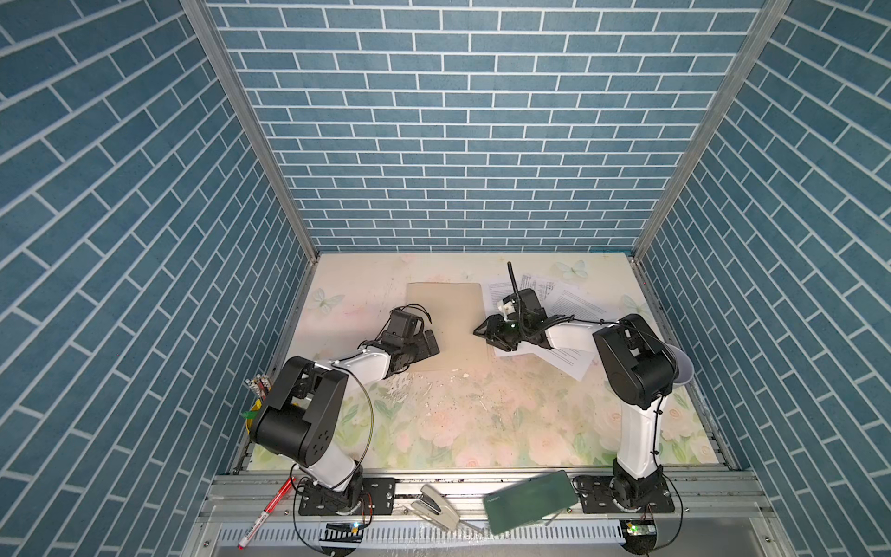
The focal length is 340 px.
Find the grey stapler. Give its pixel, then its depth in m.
(431, 504), 0.724 m
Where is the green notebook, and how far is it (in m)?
(518, 505), 0.738 m
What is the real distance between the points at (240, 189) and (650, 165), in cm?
114.2
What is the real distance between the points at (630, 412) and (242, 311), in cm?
91.2
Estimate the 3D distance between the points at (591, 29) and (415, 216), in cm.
68.9
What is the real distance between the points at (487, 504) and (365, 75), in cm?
102.0
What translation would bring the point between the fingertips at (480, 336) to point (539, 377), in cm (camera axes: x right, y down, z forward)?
16.3, 10.5, -4.7
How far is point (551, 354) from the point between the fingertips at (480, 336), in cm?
21.1
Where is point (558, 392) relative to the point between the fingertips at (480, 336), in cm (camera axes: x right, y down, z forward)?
20.6, 13.9, -7.8
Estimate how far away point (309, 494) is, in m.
0.749
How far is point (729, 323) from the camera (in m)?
0.853
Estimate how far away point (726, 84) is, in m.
0.834
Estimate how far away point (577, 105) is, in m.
0.880
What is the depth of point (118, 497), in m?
0.556
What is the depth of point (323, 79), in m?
0.836
